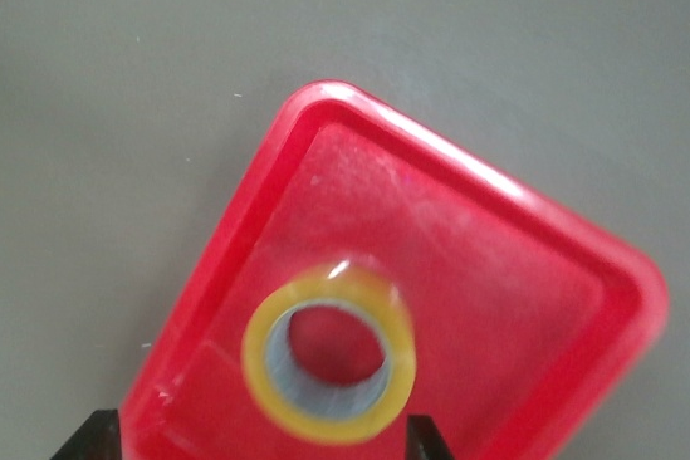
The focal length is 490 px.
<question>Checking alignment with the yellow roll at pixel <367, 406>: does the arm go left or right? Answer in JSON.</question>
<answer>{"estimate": "right"}</answer>
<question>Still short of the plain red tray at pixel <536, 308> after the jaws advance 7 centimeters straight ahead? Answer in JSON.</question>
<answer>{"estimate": true}</answer>
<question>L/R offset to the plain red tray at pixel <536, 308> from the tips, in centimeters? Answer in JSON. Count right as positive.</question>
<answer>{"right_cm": 16.9}</answer>
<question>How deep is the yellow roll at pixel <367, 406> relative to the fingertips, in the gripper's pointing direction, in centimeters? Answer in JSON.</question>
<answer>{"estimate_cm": 15.3}</answer>
